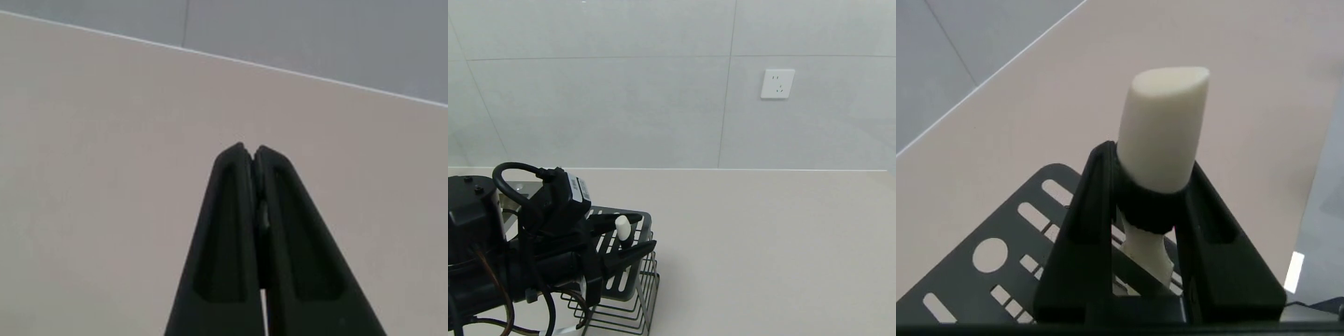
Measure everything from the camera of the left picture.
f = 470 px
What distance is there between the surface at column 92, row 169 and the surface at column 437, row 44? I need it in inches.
About 19.8 in.
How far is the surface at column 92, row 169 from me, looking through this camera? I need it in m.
About 0.410 m.
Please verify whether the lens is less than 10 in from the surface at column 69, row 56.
No.
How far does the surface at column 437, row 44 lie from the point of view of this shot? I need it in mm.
About 650 mm.
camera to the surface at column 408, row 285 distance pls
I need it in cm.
About 34.3 cm.
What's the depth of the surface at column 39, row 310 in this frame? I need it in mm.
About 298 mm.
